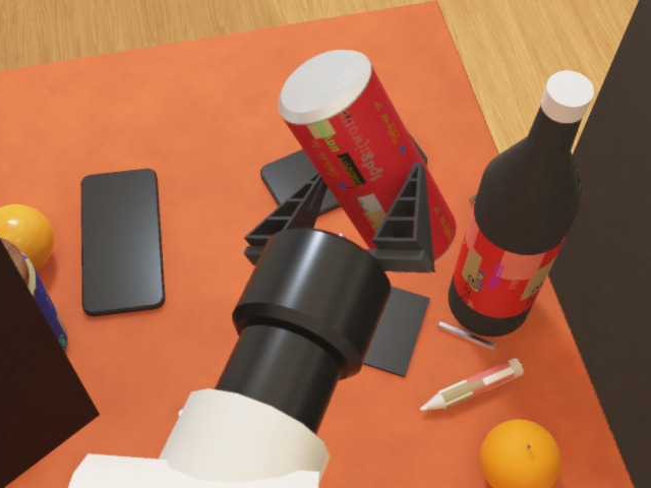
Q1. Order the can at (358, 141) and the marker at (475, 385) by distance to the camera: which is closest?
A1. can

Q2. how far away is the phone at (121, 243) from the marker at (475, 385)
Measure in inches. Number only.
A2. 14.0

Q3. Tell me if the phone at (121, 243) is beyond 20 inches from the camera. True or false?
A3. True

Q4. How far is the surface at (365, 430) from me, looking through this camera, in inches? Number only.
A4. 30.7

